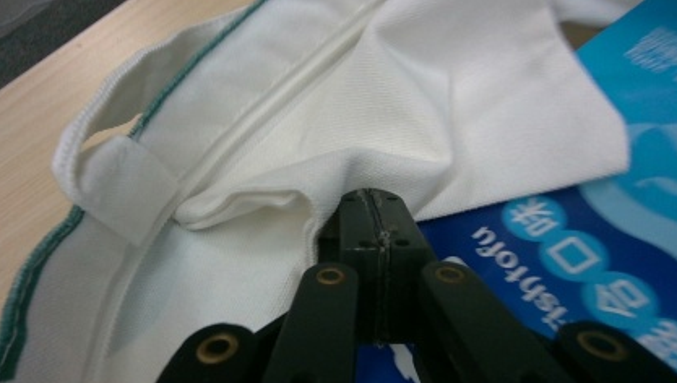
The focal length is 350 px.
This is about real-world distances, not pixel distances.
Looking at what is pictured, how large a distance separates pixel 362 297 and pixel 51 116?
0.262 m

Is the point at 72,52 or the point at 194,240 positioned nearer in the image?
the point at 194,240

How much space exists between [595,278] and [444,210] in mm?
49

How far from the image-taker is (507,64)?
13.7cm

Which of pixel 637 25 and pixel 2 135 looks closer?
pixel 637 25

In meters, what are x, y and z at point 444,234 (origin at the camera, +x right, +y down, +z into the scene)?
(0.033, 0.014, 0.111)

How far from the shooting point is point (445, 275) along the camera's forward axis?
7.1 centimetres

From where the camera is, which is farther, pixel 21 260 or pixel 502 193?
pixel 21 260

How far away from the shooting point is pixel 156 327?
131mm

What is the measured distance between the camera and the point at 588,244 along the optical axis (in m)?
0.110

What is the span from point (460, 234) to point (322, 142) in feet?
0.204

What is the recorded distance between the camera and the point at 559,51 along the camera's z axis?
125 millimetres

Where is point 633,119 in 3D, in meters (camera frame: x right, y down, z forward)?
(0.084, -0.021, 0.100)

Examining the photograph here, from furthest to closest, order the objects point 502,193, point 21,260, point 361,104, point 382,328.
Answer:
point 21,260 → point 361,104 → point 502,193 → point 382,328

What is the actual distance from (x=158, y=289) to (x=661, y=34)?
0.210m

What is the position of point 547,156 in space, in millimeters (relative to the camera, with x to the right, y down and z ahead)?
(62, -10, 103)

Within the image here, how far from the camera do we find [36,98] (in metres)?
0.240

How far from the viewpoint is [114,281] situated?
0.396ft

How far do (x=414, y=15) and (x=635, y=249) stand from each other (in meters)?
0.105

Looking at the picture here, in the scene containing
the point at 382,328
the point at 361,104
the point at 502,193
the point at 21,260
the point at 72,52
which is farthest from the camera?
the point at 72,52

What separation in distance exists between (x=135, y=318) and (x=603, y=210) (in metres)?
0.166

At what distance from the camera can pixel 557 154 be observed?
0.102 metres

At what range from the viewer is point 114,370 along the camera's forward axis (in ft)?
0.394
